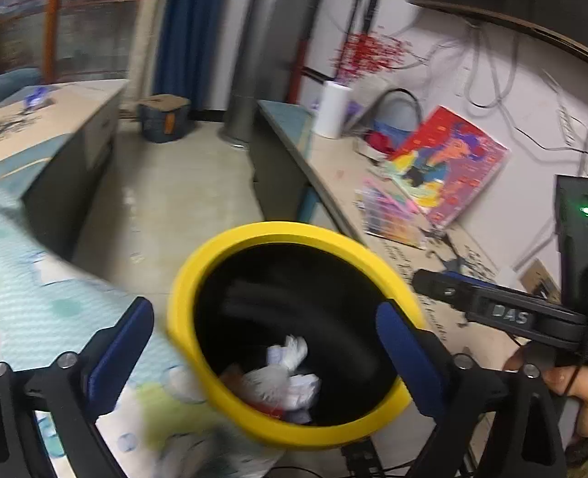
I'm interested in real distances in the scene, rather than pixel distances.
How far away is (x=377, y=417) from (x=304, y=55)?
186.9 centimetres

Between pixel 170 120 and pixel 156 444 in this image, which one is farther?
pixel 170 120

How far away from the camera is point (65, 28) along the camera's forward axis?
110.2 cm

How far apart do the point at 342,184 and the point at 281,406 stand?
1.672ft

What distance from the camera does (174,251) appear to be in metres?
0.92

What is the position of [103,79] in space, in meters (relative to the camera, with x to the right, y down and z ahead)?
(-1.466, -1.253, 1.558)

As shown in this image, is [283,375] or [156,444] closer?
[156,444]

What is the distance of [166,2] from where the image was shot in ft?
3.68

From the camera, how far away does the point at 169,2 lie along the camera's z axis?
1135mm

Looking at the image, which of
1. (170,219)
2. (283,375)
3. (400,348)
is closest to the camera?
(400,348)

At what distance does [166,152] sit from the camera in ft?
4.64

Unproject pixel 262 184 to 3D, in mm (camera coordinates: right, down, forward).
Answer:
(-121, -215, 1088)

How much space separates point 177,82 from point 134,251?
126.7 cm

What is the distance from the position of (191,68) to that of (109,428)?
1.94 meters

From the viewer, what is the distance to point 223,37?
150.6cm

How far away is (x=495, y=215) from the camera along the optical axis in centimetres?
59.3

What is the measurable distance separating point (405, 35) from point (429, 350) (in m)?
1.13

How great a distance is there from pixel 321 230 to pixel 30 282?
12.85 inches

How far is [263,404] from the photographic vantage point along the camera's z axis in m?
0.33

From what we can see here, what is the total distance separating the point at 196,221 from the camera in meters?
1.07

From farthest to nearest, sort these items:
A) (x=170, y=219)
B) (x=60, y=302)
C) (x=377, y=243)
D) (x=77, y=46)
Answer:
(x=77, y=46)
(x=170, y=219)
(x=377, y=243)
(x=60, y=302)

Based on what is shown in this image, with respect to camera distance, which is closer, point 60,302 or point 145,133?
point 60,302

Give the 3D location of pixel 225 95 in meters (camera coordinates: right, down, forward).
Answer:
(-0.479, -1.045, 1.808)
